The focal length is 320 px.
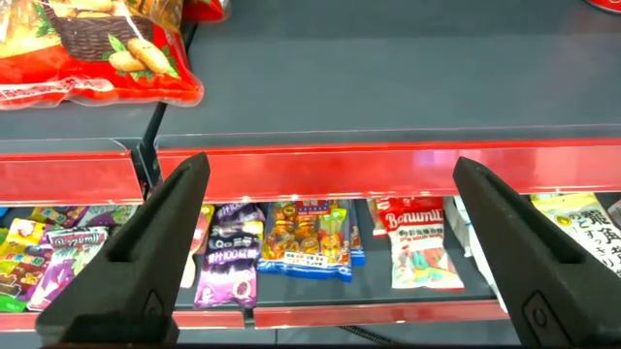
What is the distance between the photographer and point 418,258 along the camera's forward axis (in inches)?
21.70

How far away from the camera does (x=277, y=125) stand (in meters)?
0.219

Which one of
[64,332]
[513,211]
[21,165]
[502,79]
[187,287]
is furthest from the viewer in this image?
[187,287]

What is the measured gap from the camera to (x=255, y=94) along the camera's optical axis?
0.790 ft

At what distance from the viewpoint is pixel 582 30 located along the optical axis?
292mm

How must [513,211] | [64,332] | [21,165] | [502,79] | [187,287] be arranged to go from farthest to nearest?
[187,287] → [502,79] → [21,165] → [513,211] → [64,332]

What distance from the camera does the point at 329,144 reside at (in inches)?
8.35

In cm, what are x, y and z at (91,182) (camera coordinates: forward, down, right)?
(21.6, 0.3, -15.0)

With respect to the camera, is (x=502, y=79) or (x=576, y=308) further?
(x=502, y=79)

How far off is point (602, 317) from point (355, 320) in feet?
1.732

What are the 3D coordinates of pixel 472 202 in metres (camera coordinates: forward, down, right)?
(0.110, 0.008, 0.057)

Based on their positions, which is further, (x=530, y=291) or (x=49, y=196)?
(x=49, y=196)

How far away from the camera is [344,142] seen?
21.4 centimetres

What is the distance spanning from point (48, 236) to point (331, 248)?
19.85 inches

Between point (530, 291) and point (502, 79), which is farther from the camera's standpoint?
point (502, 79)

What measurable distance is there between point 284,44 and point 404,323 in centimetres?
54.9

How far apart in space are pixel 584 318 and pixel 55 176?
27.3 centimetres

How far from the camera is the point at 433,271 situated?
0.541 metres

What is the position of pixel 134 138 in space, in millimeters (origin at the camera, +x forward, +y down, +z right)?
(212, -27, -118)

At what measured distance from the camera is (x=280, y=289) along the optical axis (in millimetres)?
532

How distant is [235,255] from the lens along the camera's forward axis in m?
0.542

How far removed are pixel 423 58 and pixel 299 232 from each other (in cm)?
37.7

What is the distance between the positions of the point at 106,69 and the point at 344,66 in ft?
0.587
